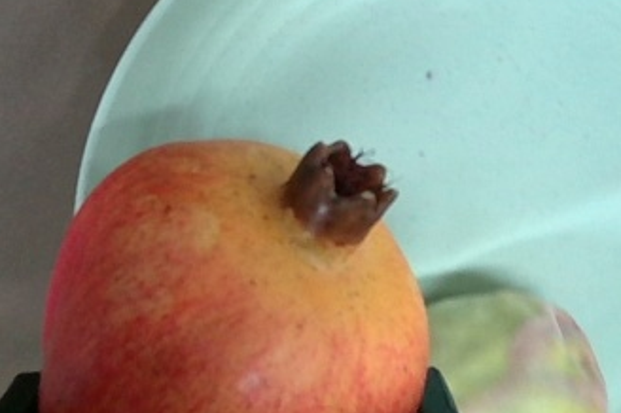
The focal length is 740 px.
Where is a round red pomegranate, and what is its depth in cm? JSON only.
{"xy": [230, 345], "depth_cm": 10.9}
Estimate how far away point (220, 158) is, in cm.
13.0
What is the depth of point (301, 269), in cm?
11.6
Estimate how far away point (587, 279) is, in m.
0.231
